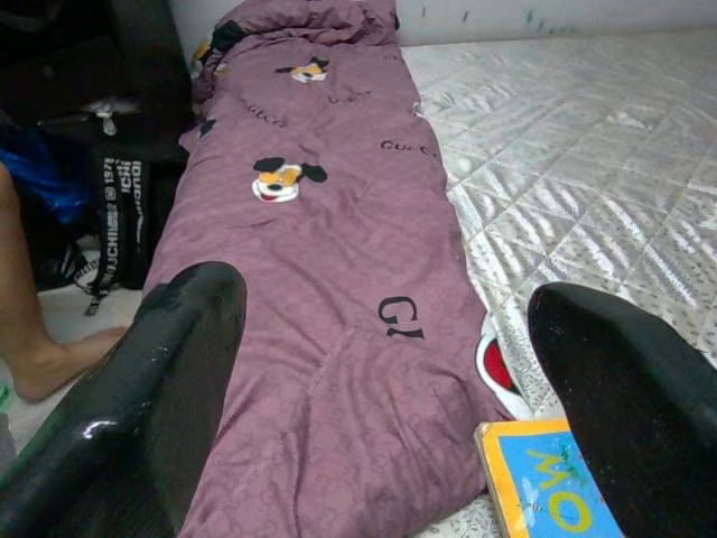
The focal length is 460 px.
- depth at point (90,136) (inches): 40.6
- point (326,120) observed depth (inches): 35.0
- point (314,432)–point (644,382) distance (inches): 13.5
